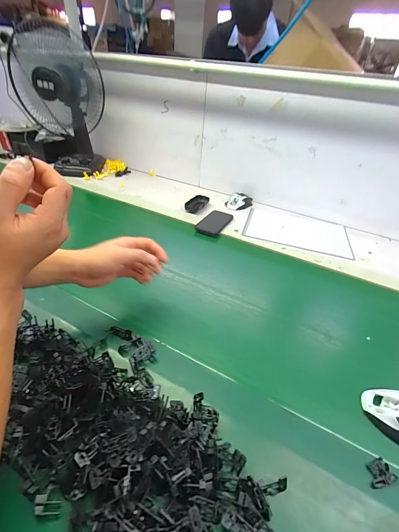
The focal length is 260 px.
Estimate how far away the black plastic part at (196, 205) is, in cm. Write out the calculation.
Endpoints: (187, 212), (206, 196)
Actual size: about 8.6 cm
Apparent size = sqrt((206 - 187)^2 + (212 - 196)^2) = 25 px
Depth = focal length * actual size / apparent size = 260 * 8.6 / 25 = 89.4 cm
